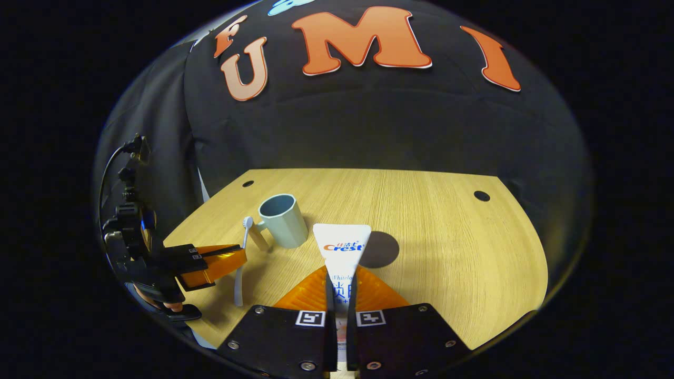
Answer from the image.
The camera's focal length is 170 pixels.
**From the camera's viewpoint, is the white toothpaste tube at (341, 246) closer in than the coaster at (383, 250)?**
Yes

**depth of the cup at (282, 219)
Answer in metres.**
0.275 m or so.

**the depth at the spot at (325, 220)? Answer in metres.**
The camera is 0.381 m from the spot at (325, 220).

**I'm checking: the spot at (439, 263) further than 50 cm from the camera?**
No

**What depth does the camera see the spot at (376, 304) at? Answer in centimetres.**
About 7.7 cm from the camera.

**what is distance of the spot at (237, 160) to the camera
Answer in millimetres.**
It's roughly 691 mm from the lens.

